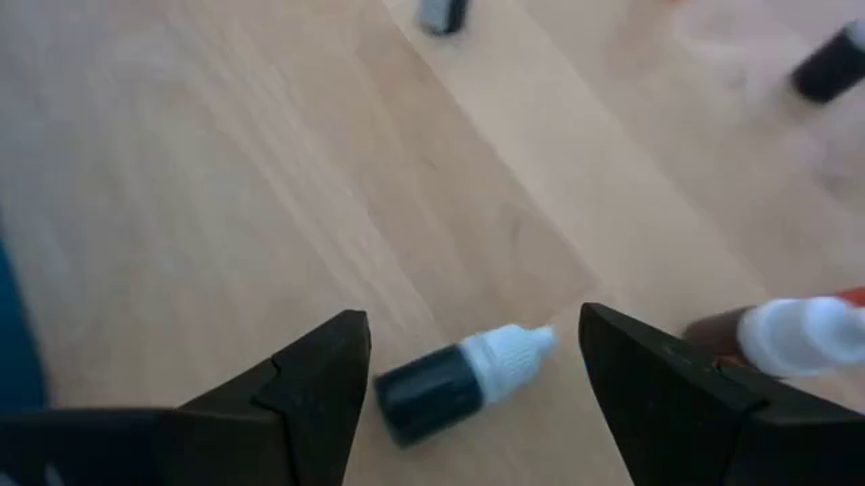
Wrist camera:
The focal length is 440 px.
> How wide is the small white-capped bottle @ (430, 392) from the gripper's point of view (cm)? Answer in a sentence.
It measures about 1.7 centimetres.
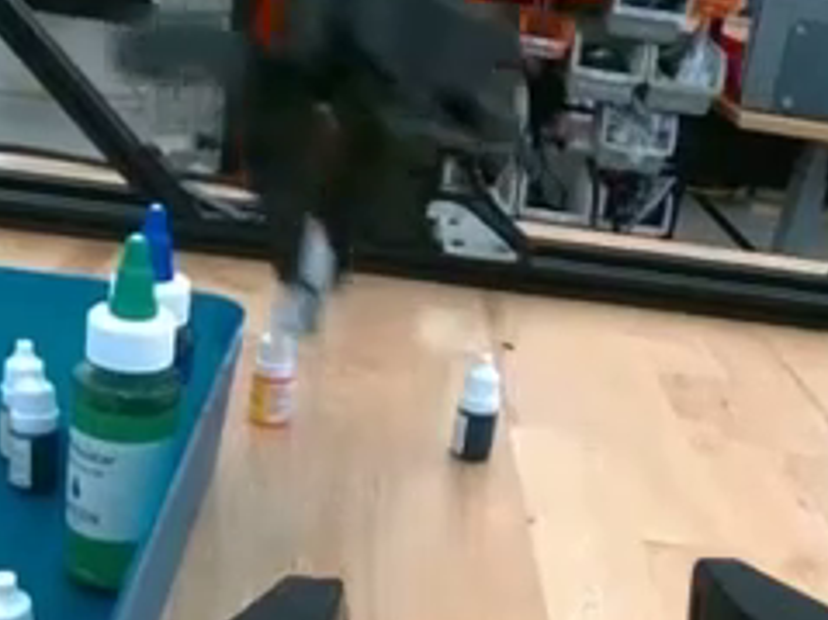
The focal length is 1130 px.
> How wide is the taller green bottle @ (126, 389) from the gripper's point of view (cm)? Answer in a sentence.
It measures about 3.3 centimetres.
